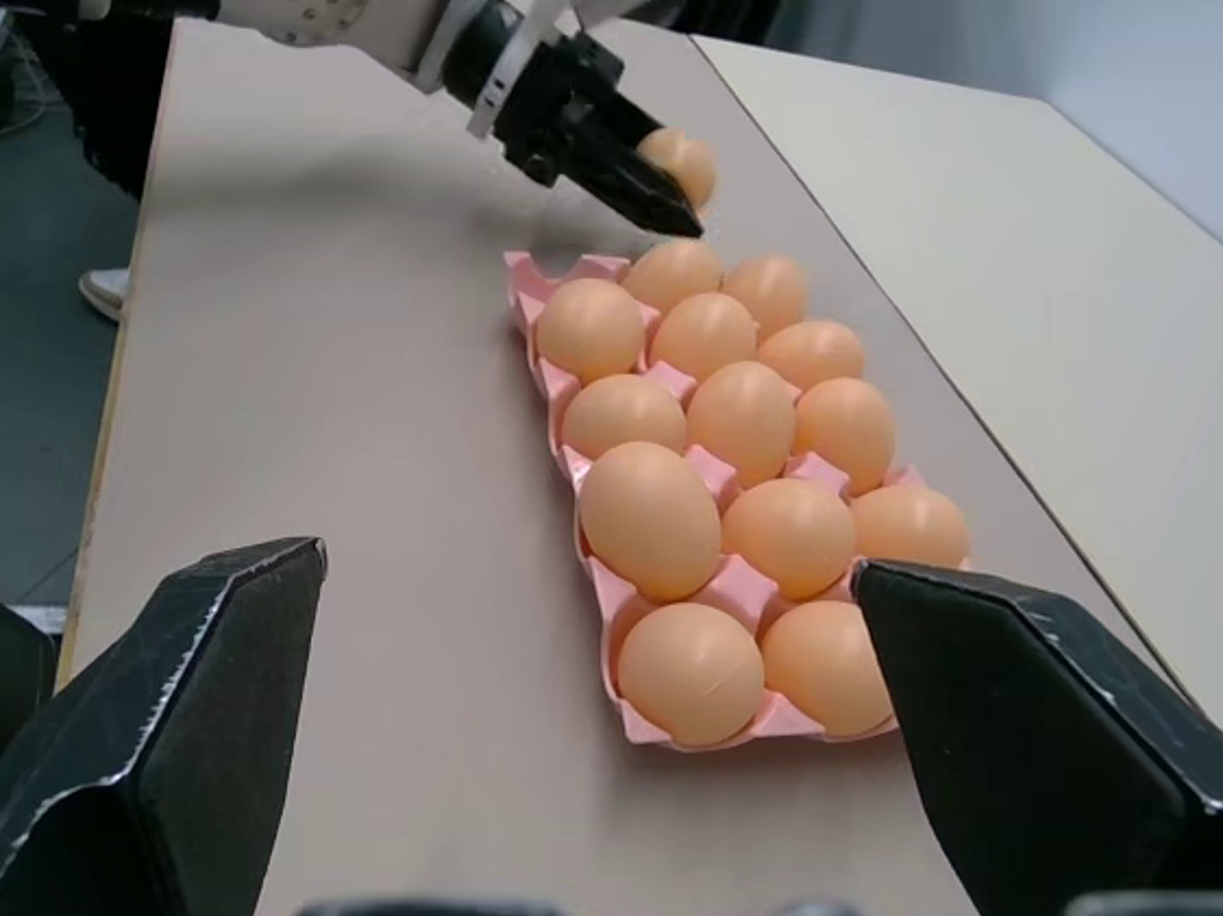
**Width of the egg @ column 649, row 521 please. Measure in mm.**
47 mm.

